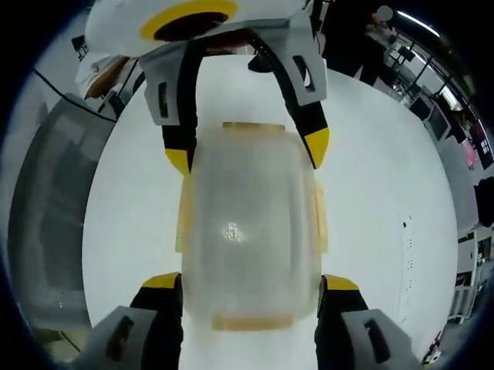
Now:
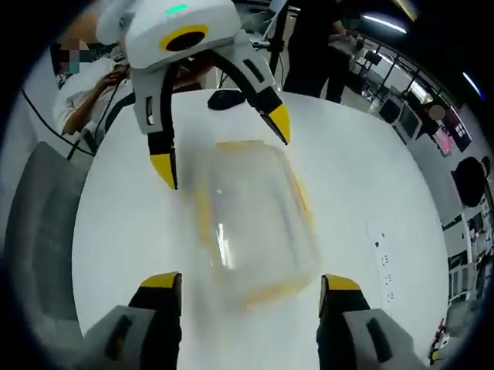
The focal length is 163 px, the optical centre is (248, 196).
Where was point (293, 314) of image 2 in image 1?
hidden
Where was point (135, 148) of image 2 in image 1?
hidden
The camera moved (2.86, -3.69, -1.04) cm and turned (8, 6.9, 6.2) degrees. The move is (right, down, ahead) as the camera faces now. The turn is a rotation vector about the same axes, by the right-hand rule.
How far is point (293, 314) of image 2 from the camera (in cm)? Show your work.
Same point in image 1: hidden, so can't triangulate
Estimated depth ≈ 17.4 cm
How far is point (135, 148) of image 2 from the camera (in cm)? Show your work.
Same point in image 1: hidden, so can't triangulate
Estimated depth ≈ 27.3 cm
